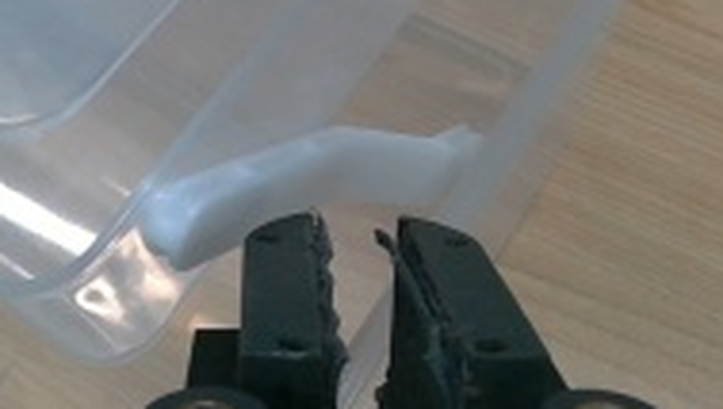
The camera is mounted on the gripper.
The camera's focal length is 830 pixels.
Kindly provide the distance between pixel (648, 196) and pixel (667, 391). (Unit: mm)
=> 55mm
How much distance separates the camera from pixel (667, 391), in mm?
=> 209mm
How far back from the lens is pixel (460, 361), in mm?
=> 78mm
Is it the case that pixel (89, 357) lies farther from the camera than pixel (430, 288)? (Y/N)
=> Y
Distance from camera to pixel (648, 196): does it exceed 120mm? (Y/N)
=> Y
Not the pixel distance, the real one: how far is pixel (430, 288) from pixel (24, 273), in mm?
=> 171mm
Kindly provide the distance between pixel (460, 361) and pixel (89, 357). (Unit: mm)
=> 156mm
Find out if pixel (625, 326) is farther than 400mm from the camera
(Y/N)
=> N
